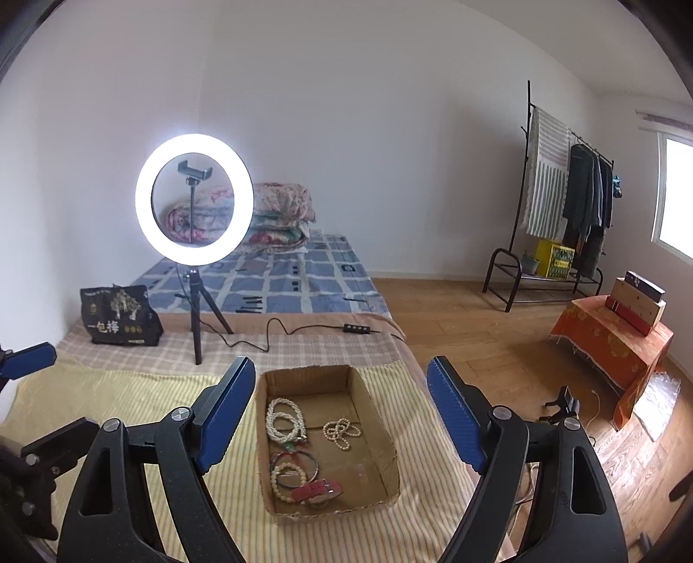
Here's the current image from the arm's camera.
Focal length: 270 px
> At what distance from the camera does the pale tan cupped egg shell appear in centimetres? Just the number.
not in view
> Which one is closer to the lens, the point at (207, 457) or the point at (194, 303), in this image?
point at (207, 457)
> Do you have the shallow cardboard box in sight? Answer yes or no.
yes
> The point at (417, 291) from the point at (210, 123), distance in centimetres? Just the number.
177.9
